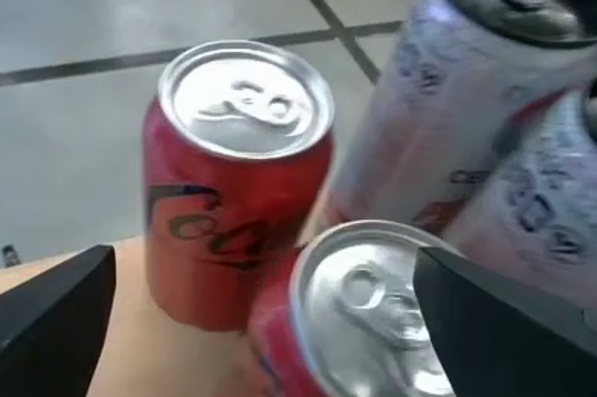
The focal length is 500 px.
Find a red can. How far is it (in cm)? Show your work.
Position in the image: (242, 110)
Opposite edges: (145, 186), (319, 186)
Size in pixels = 319 - 145 = 174 px
Actual size: about 5.7 cm
Distance = focal length * actual size / size in pixels = 500 * 5.7 / 174 = 16.4 cm
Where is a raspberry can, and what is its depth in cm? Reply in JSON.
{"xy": [503, 34], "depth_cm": 14.0}
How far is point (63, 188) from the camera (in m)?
1.48
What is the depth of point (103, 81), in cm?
178.6
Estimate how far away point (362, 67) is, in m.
2.03
